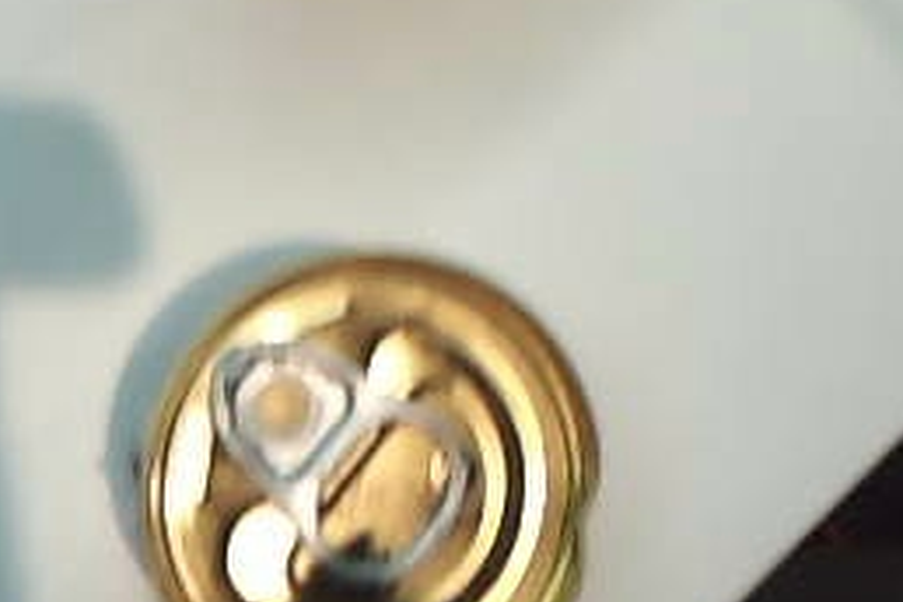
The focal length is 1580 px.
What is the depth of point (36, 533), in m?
0.208
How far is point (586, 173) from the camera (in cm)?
23.2
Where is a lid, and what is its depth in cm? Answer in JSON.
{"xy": [369, 442], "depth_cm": 18.5}
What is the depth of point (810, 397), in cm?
23.7
